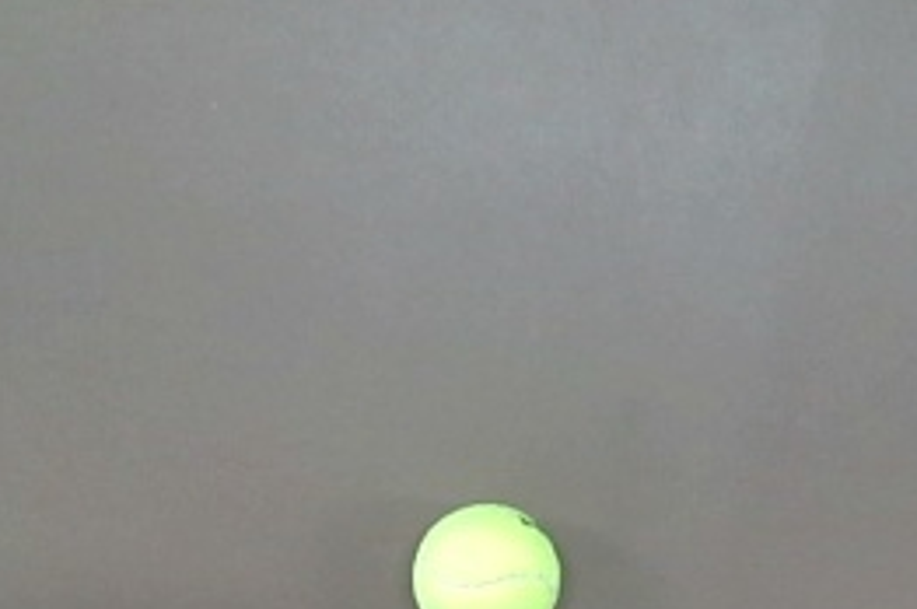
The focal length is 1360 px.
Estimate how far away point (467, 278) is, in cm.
62.6
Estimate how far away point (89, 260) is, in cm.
63.4
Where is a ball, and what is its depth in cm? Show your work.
Position in the image: (484, 582)
Edges: (411, 577), (561, 577)
Span in pixels = 561 − 411 = 150 px
Physical span ≈ 6.7 cm
Depth = focal length × physical span ÷ span in pixels = 1360 × 6.7 ÷ 150 = 60.7 cm
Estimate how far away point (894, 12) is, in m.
0.601
